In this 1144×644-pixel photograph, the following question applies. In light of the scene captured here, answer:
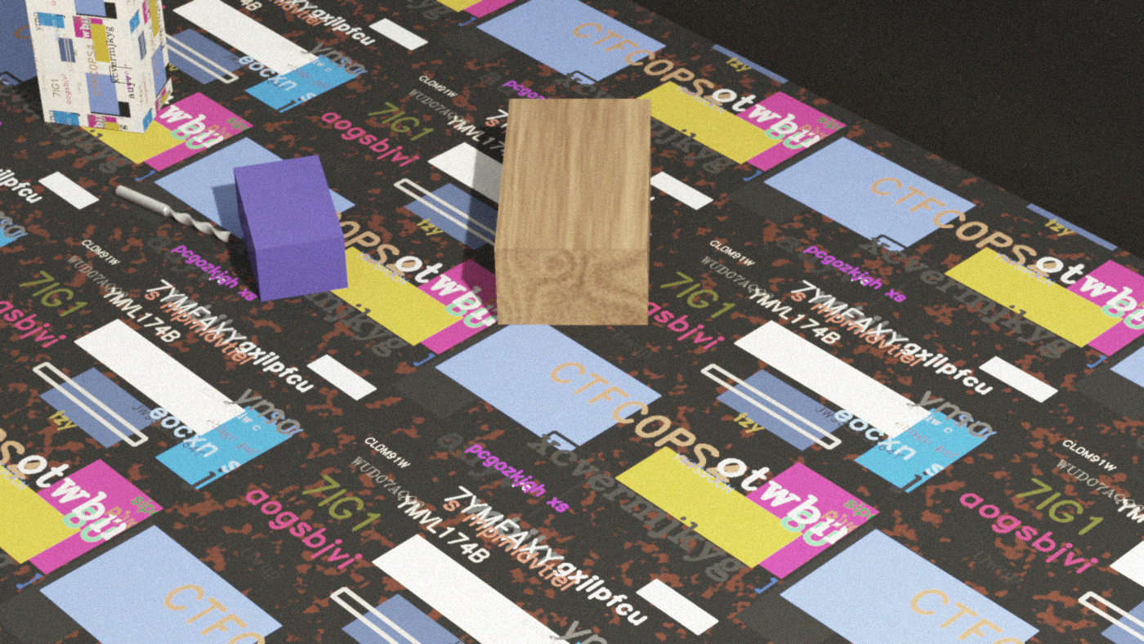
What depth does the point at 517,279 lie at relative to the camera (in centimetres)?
109.7

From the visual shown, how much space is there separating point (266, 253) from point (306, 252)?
0.016 meters

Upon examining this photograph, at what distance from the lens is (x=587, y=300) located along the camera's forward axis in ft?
3.617

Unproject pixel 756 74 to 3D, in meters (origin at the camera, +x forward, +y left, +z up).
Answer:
(1.261, -0.084, 0.113)

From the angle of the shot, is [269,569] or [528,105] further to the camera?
[528,105]

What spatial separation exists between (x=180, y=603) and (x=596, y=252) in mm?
222

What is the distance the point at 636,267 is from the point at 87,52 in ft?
0.929

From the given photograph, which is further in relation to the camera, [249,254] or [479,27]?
[479,27]

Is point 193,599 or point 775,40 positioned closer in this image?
point 193,599

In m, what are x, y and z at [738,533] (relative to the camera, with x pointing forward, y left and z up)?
(1.005, -0.060, -0.077)

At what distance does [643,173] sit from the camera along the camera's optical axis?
113.0cm

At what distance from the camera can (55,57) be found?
1.218 m

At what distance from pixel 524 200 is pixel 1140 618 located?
30.5 centimetres

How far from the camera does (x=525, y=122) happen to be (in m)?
1.163

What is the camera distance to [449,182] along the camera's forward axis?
119.5 cm

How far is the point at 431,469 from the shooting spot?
3.406 ft

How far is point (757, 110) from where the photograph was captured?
1.236 meters
